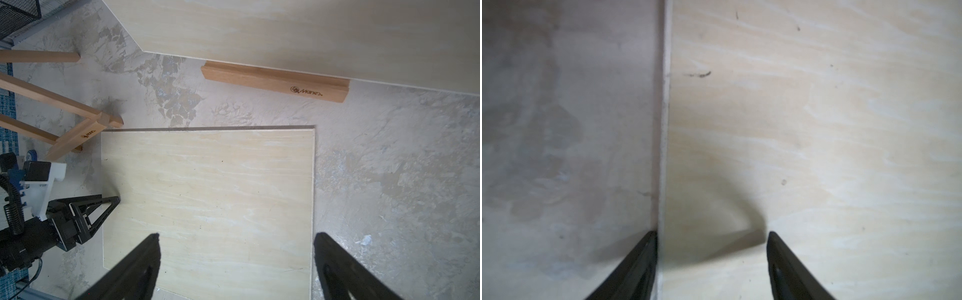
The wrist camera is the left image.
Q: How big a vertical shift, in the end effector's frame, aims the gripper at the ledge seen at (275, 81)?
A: Up by 6.4 centimetres
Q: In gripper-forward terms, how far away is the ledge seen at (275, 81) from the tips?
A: 16.2 centimetres
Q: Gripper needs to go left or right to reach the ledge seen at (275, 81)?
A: Right
